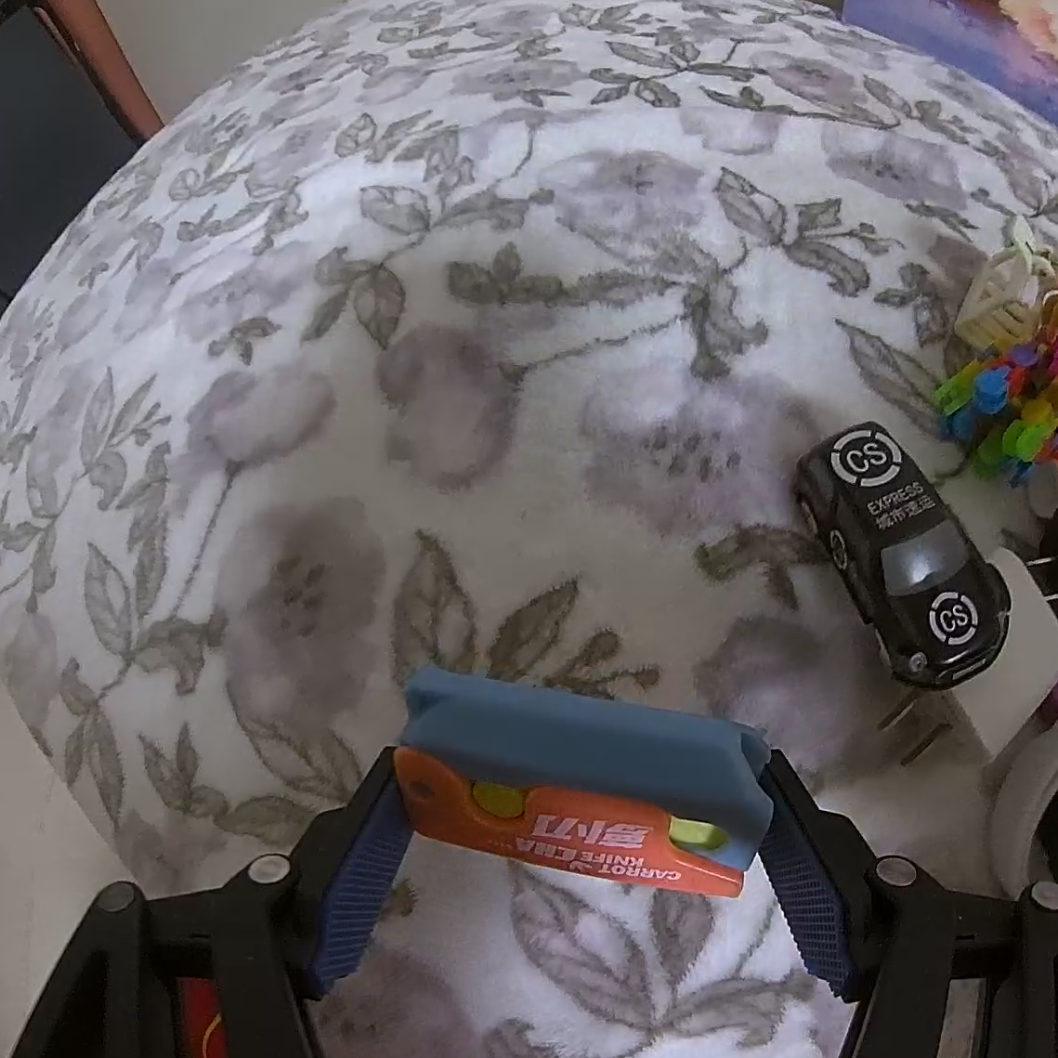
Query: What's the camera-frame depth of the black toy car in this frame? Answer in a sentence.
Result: The camera is separated from the black toy car by 10.4 cm.
